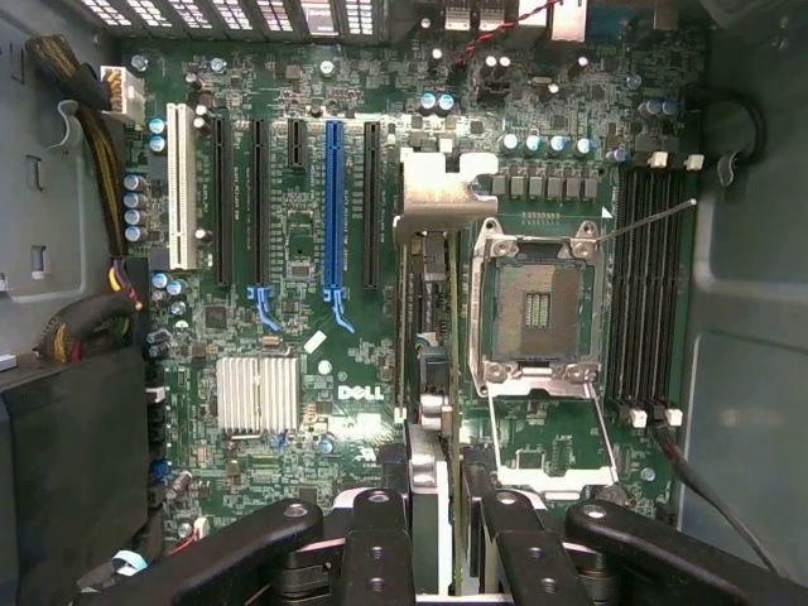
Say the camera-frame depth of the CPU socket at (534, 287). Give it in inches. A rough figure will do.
Approximately 11 inches
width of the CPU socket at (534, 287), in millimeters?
Approximately 77 millimeters
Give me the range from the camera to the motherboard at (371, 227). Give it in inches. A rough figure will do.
Approximately 11 inches
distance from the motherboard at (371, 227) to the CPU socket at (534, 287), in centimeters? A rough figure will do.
Approximately 10 centimeters
